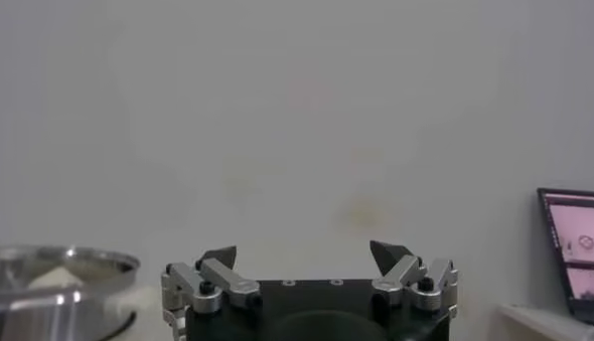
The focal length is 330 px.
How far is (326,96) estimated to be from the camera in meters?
0.744

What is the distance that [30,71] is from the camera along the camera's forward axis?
76.0 cm

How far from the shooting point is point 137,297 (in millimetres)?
402

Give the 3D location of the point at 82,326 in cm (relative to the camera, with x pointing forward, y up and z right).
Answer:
(34.8, -16.8, -23.2)

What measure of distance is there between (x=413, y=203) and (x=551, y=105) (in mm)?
390

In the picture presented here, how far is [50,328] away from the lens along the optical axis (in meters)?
0.323

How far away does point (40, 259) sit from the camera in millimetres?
535

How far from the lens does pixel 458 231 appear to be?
0.720 meters

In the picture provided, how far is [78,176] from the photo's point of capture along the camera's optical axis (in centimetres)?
75.4

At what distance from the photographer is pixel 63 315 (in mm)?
333

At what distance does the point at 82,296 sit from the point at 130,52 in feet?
1.975

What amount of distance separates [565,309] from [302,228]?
0.548 meters

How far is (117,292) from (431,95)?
0.702 m

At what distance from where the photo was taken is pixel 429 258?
0.714 meters

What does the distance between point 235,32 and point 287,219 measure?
43.5 cm

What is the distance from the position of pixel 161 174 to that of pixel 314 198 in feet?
1.158

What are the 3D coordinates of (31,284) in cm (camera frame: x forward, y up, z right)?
(50.1, -17.8, -41.4)

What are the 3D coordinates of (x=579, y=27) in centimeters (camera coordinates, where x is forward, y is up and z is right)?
(76.3, 32.4, 64.0)
